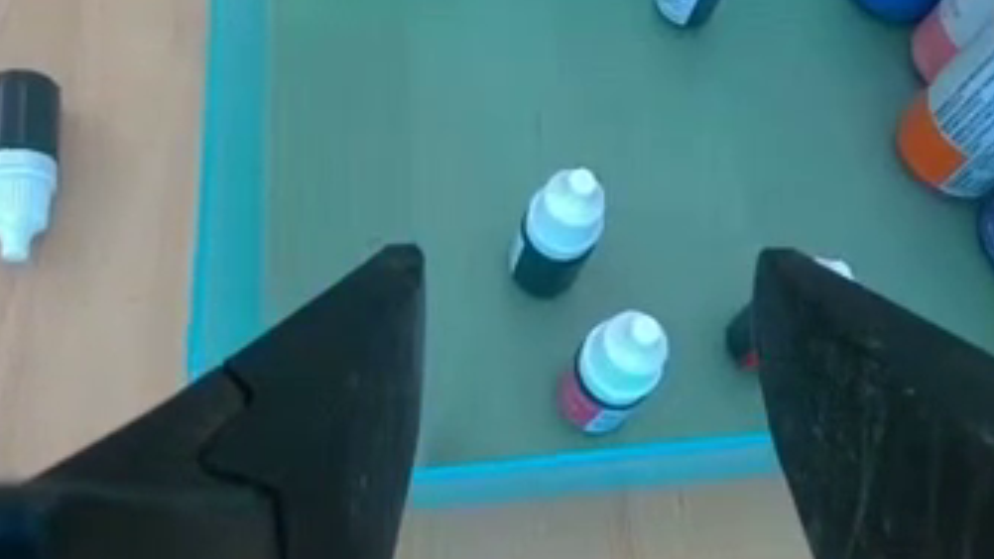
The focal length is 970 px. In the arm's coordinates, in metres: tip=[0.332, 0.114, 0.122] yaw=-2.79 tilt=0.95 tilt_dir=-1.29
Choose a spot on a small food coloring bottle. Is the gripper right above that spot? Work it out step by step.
Small food coloring bottle: at (617, 367)
Where the gripper would land: (518, 480)
Gap right in the picture ≈ 0.023 m
Gap up in the picture ≈ 0.028 m
Picture right, in the arm's axes = (cos(yaw), sin(yaw)) = (cos(-2.79), sin(-2.79)) = (-0.939, -0.344)
Picture up, in the arm's axes = (-sin(yaw), cos(yaw)) = (0.344, -0.939)
Move = gap right * picture right + gap up * picture up = 0.023 * (-0.939, -0.344) + 0.028 * (0.344, -0.939) = (-0.012, -0.034) m
New position = tip + move = (0.332, 0.114) + (-0.012, -0.034) = (0.320, 0.080) m
Distance to move = sqrt((-0.012)^2 + (-0.034)^2) = 0.036 m
Lined up (within 0.02 m)? 0.036 >= 0.02, so no
